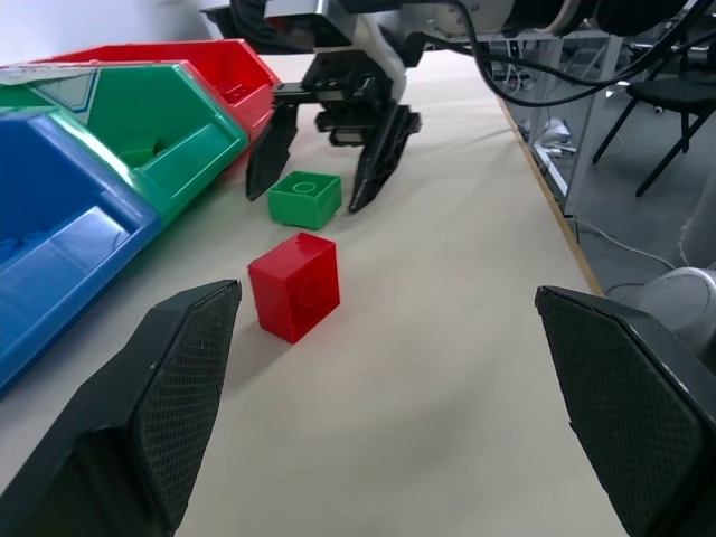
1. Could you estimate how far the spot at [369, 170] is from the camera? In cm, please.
25.9cm.
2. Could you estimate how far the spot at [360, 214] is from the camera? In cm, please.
26.5cm.
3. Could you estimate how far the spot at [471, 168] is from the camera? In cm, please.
31.5cm.
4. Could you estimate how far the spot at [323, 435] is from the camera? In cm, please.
14.0cm.
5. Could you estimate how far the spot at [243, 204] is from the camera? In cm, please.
28.8cm.
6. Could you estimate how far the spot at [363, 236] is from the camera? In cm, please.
24.4cm.
